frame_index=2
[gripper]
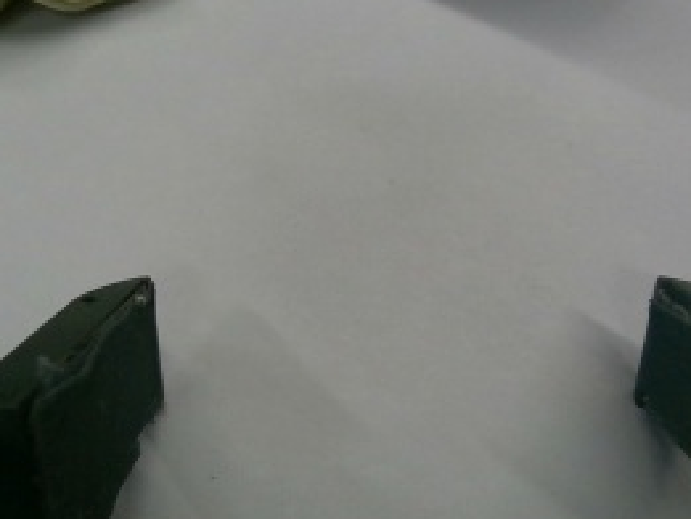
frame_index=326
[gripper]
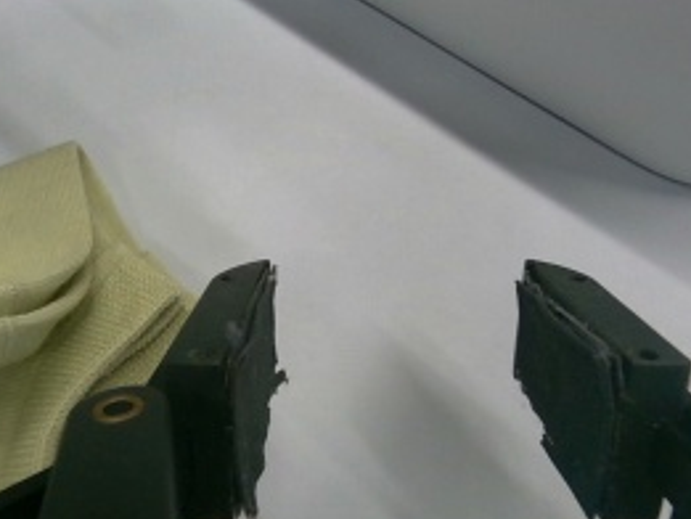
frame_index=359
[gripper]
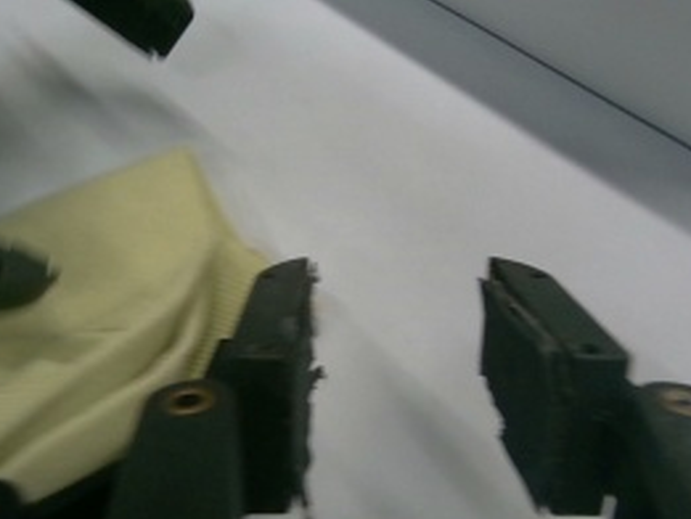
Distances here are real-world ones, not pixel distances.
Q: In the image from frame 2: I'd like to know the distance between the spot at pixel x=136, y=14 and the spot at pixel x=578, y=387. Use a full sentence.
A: The vector from the spot at pixel x=136, y=14 to the spot at pixel x=578, y=387 has a length of 14.0 centimetres.
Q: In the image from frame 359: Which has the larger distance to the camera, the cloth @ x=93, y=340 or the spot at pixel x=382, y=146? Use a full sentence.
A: Comparing the cloth @ x=93, y=340 with the spot at pixel x=382, y=146, the object at greater depth is the spot at pixel x=382, y=146.
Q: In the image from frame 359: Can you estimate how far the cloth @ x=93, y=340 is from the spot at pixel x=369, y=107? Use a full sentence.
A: Going straight from the spot at pixel x=369, y=107 to the cloth @ x=93, y=340 covers 11.3 centimetres.
